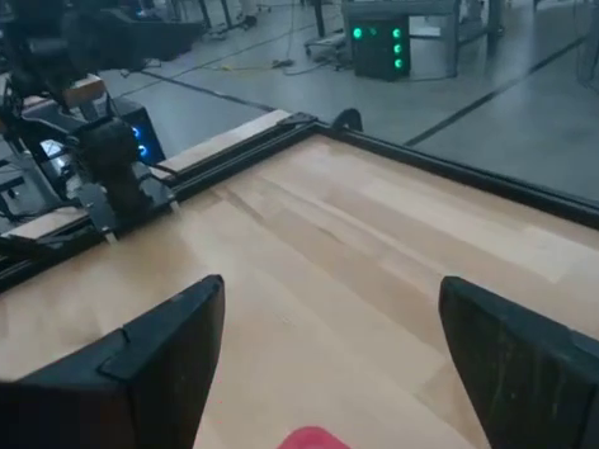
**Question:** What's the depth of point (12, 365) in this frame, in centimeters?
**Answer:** The camera is 45.4 centimeters from point (12, 365).

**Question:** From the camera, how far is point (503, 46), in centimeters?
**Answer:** Its depth is about 358.4 centimeters.

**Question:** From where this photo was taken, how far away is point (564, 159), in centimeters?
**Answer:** Approximately 199.7 centimeters.

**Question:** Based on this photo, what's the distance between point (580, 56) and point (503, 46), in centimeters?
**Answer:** 69.5 centimeters

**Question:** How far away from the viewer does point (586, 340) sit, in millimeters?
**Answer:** 67 millimeters or so.

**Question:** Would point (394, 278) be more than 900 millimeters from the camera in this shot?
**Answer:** no

